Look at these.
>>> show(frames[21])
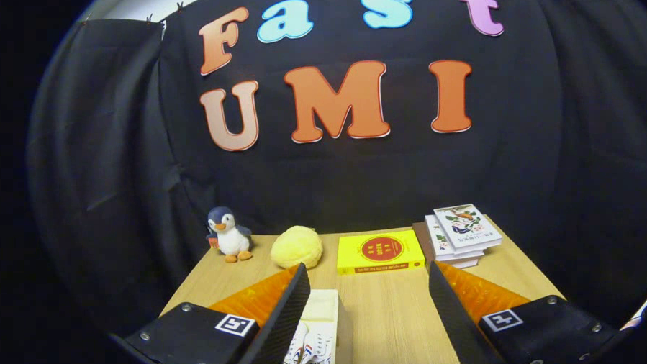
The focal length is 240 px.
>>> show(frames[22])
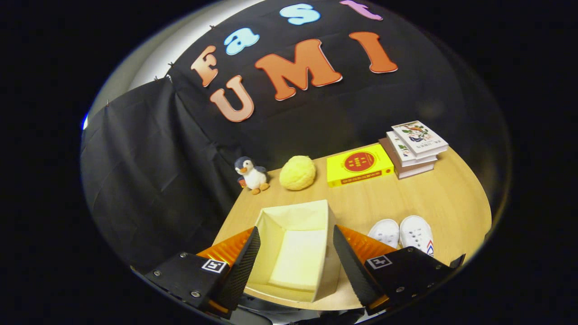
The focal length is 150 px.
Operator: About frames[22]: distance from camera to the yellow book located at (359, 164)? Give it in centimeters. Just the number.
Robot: 56.1
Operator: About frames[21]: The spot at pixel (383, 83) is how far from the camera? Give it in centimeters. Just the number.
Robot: 76.5
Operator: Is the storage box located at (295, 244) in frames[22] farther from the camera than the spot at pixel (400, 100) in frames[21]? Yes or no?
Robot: No
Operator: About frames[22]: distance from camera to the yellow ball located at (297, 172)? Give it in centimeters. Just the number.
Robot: 60.6
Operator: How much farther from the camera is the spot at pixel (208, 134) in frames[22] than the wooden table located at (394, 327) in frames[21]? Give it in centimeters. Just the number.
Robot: 59.4
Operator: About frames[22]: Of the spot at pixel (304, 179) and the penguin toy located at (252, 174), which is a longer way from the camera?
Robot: penguin toy located at (252, 174)
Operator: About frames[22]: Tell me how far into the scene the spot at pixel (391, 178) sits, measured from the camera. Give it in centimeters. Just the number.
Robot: 47.0
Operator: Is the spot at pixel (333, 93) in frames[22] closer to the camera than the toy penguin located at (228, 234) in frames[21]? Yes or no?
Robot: Yes
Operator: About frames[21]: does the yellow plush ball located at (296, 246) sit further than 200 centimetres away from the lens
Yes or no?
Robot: No
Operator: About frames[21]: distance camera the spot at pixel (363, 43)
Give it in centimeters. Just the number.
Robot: 72.3
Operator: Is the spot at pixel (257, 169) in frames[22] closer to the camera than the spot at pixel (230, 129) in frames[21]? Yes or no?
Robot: Yes
